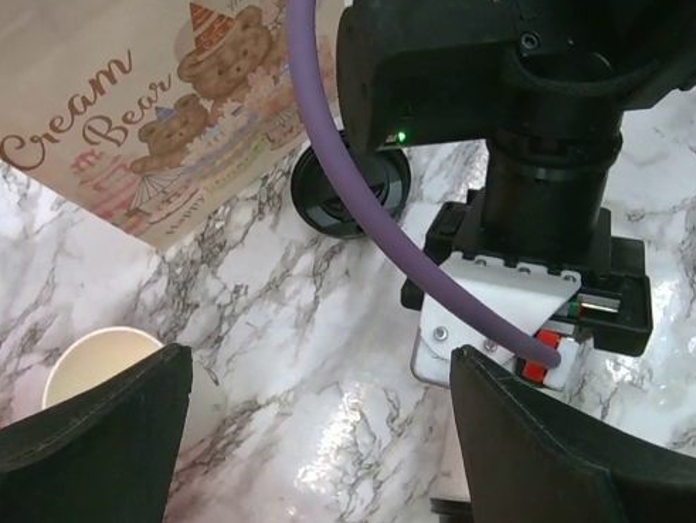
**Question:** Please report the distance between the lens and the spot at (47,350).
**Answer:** 17.6 inches

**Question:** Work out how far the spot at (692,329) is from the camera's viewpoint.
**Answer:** 15.3 inches

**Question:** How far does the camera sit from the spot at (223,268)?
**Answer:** 17.5 inches

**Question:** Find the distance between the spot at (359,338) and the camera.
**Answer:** 16.4 inches

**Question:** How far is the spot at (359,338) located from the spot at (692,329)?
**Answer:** 9.3 inches

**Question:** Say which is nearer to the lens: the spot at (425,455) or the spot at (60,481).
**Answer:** The spot at (60,481)

